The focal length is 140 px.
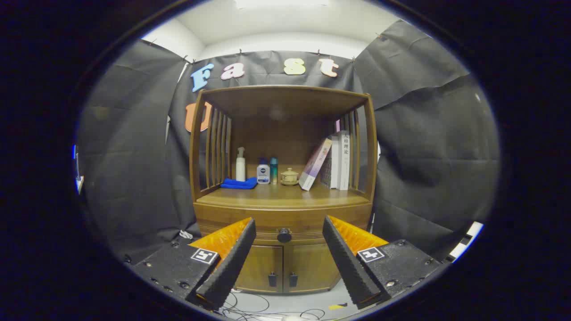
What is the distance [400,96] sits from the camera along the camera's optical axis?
63.0cm

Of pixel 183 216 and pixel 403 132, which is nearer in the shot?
pixel 403 132

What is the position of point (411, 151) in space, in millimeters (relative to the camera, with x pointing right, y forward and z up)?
(731, 624, 74)

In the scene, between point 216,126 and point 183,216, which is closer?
point 216,126

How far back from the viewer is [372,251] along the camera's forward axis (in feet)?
0.205

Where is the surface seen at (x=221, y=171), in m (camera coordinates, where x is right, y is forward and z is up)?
(-0.303, 0.585, -0.045)

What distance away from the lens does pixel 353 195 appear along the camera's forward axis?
456 mm

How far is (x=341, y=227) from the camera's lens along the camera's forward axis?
0.383 ft

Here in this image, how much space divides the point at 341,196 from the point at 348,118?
36.3 cm

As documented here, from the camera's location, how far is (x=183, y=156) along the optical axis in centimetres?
92.5

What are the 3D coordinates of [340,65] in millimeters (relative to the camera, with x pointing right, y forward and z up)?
(506, 1023, 1104)

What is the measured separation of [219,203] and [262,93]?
405 mm

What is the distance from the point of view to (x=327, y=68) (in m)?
1.013

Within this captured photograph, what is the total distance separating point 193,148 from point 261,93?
0.930 ft

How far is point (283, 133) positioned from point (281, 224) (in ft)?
1.624

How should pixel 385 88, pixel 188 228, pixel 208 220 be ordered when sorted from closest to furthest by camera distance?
pixel 208 220, pixel 385 88, pixel 188 228

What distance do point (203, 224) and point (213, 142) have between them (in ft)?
1.103

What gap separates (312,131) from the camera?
0.714 m

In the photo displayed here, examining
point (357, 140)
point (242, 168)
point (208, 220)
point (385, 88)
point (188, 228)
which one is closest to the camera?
point (208, 220)

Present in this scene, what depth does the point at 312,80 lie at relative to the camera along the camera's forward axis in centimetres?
100.2

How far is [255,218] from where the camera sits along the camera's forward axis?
0.352 m

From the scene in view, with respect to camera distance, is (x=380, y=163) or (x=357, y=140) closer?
(x=357, y=140)

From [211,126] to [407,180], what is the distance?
3.608 ft
